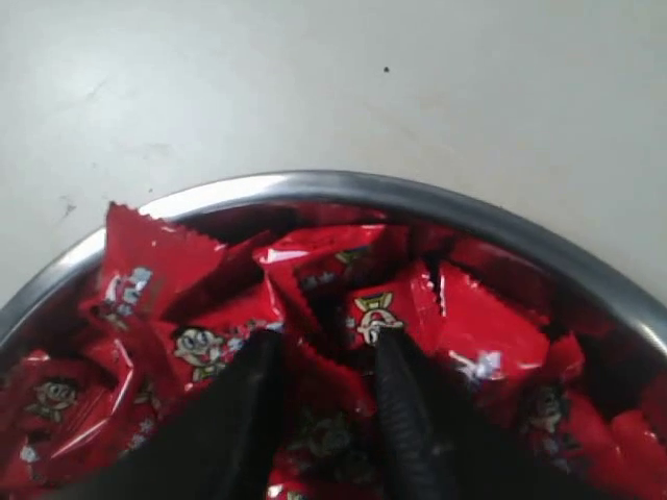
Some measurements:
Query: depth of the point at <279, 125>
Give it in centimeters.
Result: Around 17.3 cm.
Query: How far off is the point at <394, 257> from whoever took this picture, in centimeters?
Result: Estimated at 13.6 cm.
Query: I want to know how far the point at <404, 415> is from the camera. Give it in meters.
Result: The depth is 0.088 m.
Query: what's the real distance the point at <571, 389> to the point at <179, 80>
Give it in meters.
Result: I'd say 0.157 m.
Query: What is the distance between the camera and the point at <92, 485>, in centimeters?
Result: It's 6.0 cm away.
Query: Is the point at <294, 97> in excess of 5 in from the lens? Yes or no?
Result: Yes
